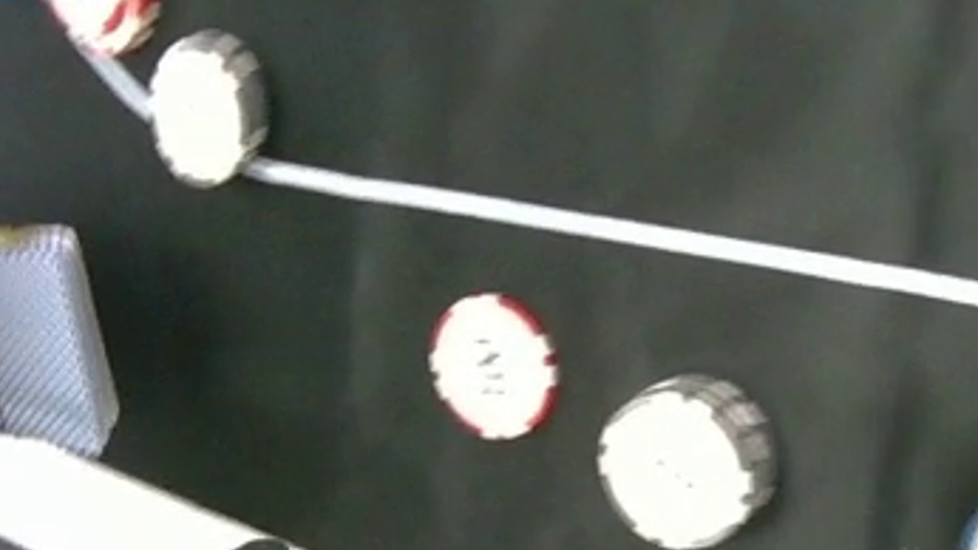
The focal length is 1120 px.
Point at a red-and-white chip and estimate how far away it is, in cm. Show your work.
Position in the image: (489, 350)
Opposite edges: (471, 299), (516, 433)
Size in pixels = sqrt((516 - 471)**2 + (433 - 299)**2) = 141 px
True size ~ 3.9 cm
Distance from the camera = focal length * true size / size in pixels = 1120 * 3.9 / 141 = 31.0 cm
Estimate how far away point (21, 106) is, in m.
0.397
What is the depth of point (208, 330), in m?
0.375
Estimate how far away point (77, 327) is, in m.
0.331
